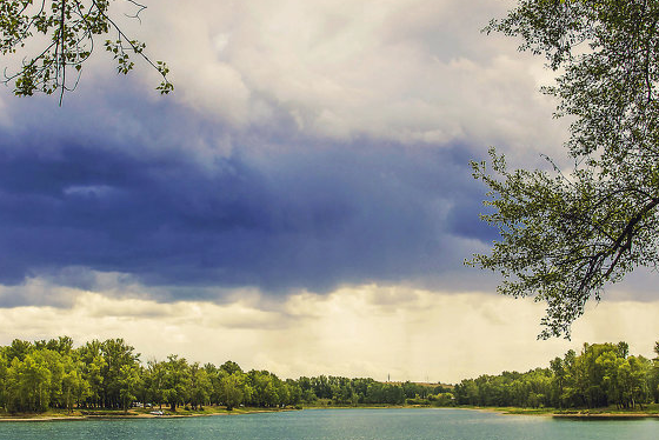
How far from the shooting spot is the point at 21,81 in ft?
20.1

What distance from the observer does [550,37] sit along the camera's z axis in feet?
45.7

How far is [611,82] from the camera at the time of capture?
1339cm

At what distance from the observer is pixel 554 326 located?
1372 cm

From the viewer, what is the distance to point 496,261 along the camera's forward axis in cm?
1377
